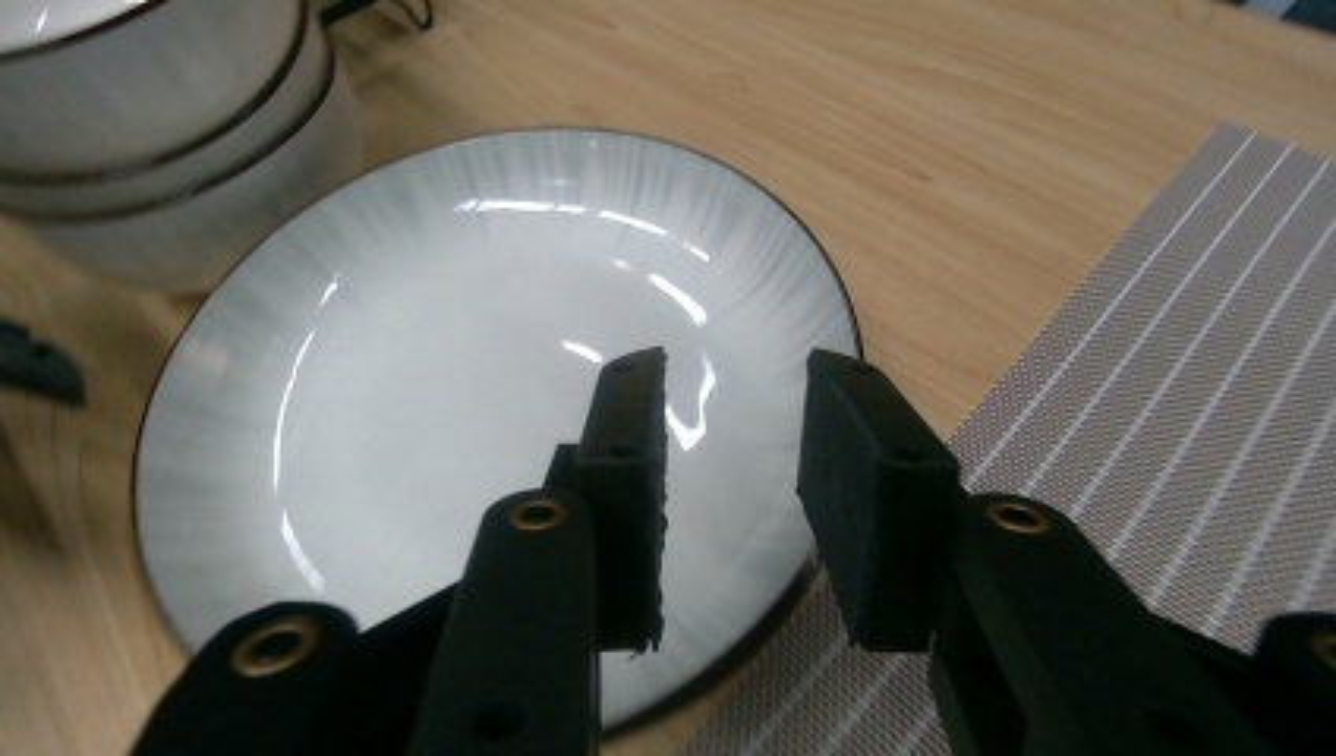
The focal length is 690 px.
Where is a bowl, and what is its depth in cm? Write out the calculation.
Location: (168, 247)
Edge pixels: (93, 270), (356, 121)
Size in pixels = sqrt((356 - 93)^2 + (270 - 121)^2) = 302 px
Real size ≈ 9.1 cm
Distance = focal length * real size / size in pixels = 690 * 9.1 / 302 = 20.8 cm
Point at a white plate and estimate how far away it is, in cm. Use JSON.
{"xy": [373, 392], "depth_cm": 21.1}
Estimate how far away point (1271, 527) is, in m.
0.183
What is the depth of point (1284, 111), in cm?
27.4
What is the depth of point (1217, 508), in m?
0.187
